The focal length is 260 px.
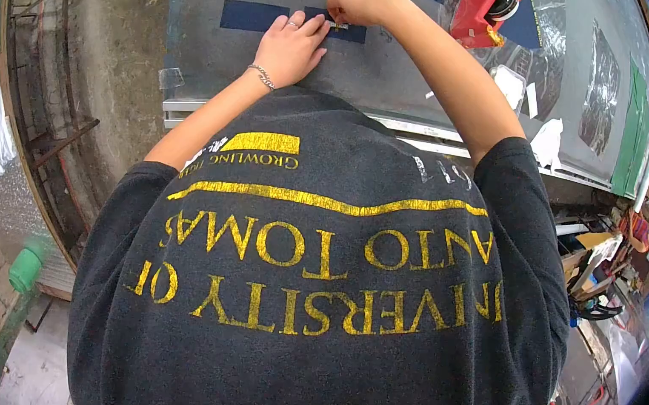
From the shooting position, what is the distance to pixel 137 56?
2.831 ft

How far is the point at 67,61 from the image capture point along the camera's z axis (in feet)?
2.03

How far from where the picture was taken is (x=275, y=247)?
151mm

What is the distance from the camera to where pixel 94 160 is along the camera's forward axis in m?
1.08

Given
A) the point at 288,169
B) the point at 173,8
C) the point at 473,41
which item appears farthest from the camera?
the point at 473,41

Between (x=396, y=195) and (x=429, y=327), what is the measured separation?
91 mm

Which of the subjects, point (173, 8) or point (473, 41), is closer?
point (173, 8)

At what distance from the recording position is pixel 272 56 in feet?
1.03

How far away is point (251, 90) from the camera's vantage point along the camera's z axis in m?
0.30

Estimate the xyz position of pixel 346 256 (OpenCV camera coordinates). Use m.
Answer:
(0.014, 0.033, 0.159)

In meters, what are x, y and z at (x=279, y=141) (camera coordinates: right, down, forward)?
(-0.033, -0.044, 0.184)

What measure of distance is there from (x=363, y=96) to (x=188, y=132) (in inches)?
12.18

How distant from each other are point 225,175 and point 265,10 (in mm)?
341

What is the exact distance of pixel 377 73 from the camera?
1.382ft

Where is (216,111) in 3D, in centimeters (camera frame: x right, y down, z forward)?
(-13.2, -11.2, 28.8)

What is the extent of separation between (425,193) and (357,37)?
339 mm

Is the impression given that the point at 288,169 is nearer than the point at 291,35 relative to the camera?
Yes

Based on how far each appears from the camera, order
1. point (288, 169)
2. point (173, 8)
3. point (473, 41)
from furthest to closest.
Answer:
point (473, 41) > point (173, 8) > point (288, 169)

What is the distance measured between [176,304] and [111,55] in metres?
1.42

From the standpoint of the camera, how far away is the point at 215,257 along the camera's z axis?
14.0 cm

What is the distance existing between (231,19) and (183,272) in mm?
401

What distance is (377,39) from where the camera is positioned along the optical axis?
386mm
